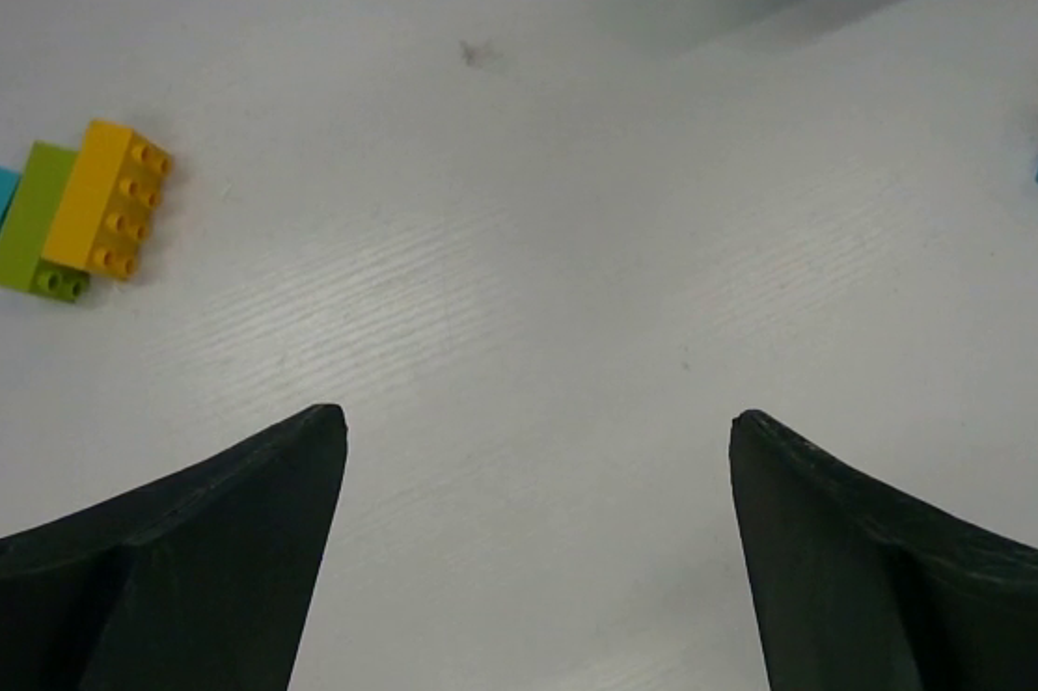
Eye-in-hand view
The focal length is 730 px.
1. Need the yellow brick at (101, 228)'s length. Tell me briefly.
Approximately 6.0 centimetres.
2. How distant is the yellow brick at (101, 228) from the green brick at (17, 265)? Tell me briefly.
Somewhere around 3.7 centimetres.
